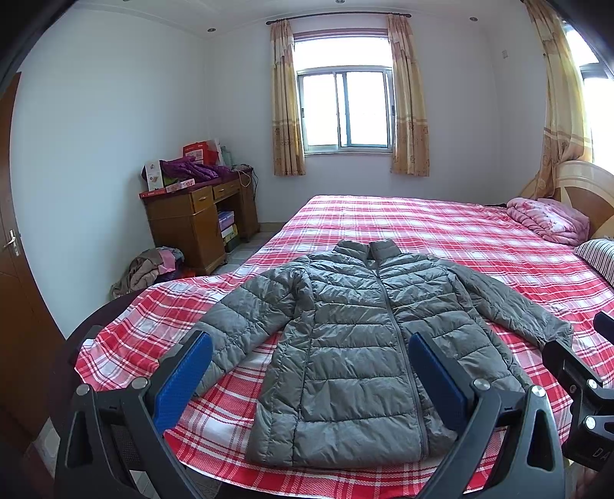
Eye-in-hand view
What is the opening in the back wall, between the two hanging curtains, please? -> A window
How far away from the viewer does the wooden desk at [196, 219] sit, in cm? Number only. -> 163.4
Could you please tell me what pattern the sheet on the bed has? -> The sheet has a red and white plaid pattern.
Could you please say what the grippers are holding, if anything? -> They don't appear to be holding anything.
